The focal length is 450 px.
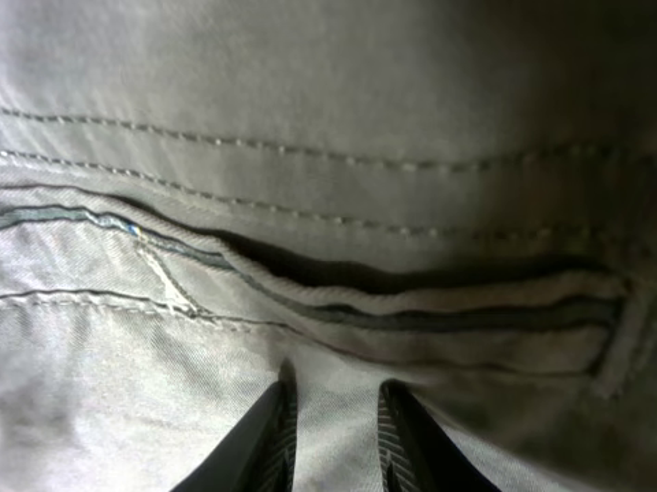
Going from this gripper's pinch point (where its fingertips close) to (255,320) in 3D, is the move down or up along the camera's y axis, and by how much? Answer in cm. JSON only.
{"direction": "up", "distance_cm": 1.7}

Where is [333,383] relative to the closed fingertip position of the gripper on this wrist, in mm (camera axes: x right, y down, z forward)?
(0, -2, 9)

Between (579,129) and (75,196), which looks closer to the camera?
(579,129)

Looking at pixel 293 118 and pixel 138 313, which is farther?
pixel 138 313

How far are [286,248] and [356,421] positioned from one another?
0.048 m

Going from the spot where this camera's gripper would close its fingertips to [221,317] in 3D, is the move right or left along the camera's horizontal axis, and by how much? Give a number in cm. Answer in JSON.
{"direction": "left", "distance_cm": 2.6}

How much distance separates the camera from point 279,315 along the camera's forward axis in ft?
0.324

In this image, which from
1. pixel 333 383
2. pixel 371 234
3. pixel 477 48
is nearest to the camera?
pixel 477 48

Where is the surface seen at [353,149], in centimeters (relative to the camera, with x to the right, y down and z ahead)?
(0.4, -1.6, 7.6)

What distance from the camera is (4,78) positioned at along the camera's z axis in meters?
0.089

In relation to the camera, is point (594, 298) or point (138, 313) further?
point (138, 313)

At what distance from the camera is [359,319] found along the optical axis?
0.093m

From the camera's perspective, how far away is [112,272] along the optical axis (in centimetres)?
10.5

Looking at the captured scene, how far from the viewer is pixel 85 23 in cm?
7.8

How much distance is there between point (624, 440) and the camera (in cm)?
8.8

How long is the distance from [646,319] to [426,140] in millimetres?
49

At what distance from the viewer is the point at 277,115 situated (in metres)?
0.076

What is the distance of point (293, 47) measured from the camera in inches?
2.72

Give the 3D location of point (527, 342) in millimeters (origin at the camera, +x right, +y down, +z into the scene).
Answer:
(38, 18, 83)

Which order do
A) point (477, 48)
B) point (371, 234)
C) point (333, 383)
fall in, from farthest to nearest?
point (333, 383) > point (371, 234) > point (477, 48)

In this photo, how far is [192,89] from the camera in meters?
0.078

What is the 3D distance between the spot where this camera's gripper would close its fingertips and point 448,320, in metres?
0.031

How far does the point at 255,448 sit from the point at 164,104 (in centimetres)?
6.1

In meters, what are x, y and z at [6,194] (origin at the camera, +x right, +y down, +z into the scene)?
(-0.075, -0.012, 0.103)

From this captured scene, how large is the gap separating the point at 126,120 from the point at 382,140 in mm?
50

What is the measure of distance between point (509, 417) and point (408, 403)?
2.9cm
